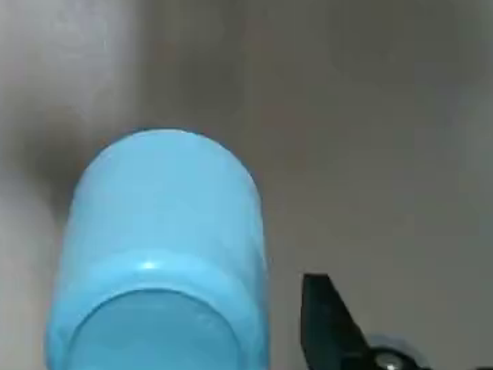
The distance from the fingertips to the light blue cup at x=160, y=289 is 3.6 cm.
